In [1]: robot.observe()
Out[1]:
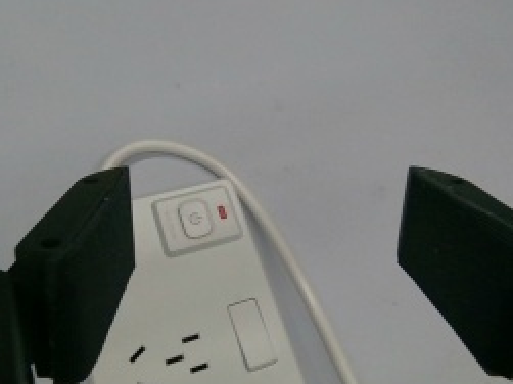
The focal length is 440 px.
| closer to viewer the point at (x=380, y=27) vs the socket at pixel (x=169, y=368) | The socket at pixel (x=169, y=368). |
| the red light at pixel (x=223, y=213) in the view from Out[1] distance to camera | 21cm. |
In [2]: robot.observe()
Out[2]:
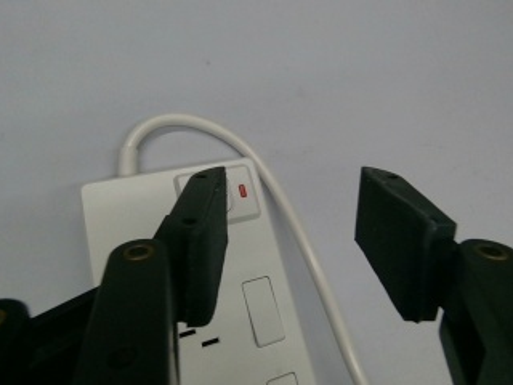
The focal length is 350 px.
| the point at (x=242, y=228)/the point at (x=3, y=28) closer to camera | The point at (x=242, y=228). |
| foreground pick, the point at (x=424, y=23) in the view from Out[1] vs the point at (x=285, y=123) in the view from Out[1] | The point at (x=285, y=123) in the view from Out[1]. |
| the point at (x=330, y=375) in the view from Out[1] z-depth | 22cm. |
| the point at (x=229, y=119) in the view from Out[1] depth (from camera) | 27cm. |
